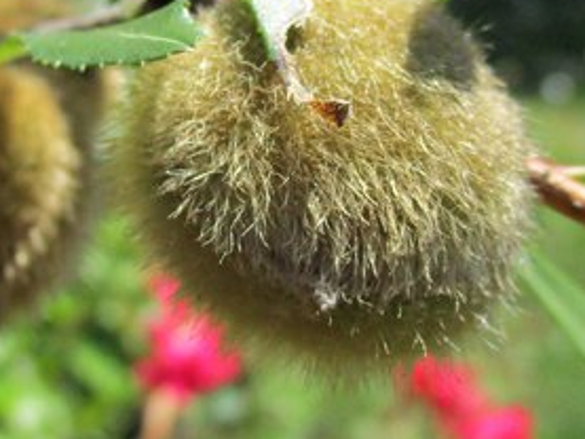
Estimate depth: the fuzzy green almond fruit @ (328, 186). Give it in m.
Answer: 0.090 meters
